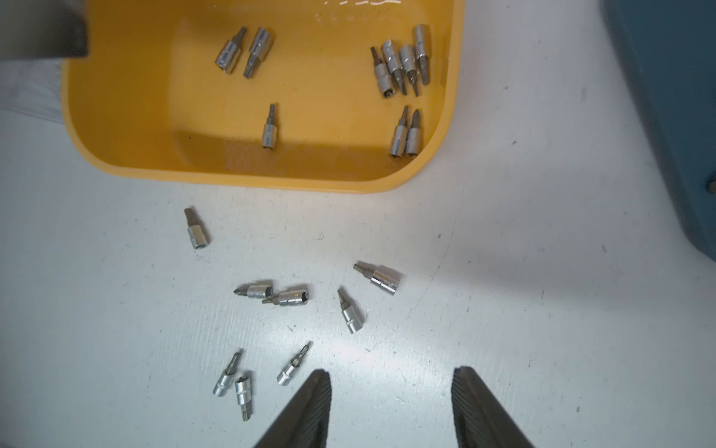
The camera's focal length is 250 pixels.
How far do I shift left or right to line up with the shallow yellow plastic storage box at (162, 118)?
18.2 cm to the left

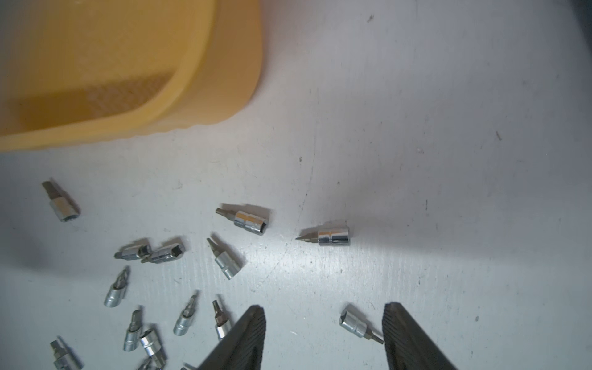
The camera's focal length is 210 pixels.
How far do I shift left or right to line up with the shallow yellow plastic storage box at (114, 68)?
13.7 cm to the left

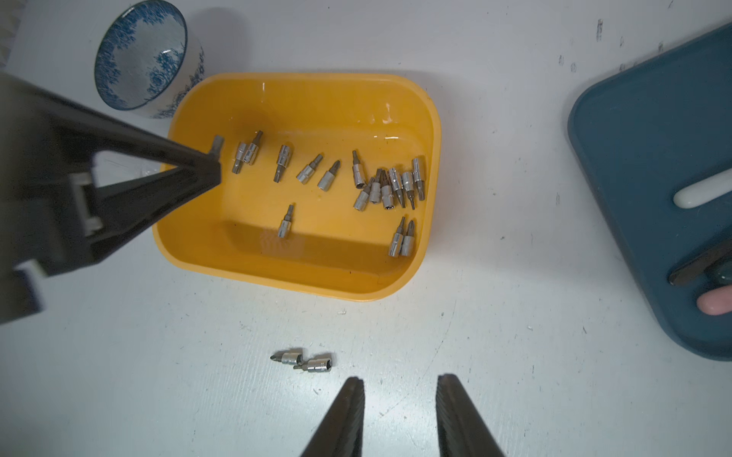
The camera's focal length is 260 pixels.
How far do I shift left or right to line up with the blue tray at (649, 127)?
23.0 cm to the right

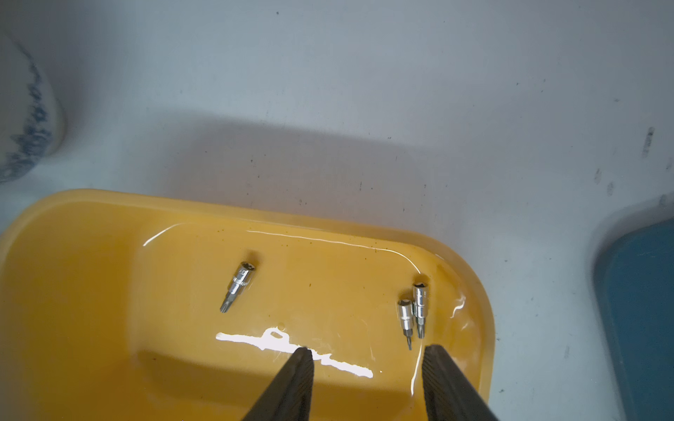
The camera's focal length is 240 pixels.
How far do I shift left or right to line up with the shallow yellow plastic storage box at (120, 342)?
17.3 cm to the left

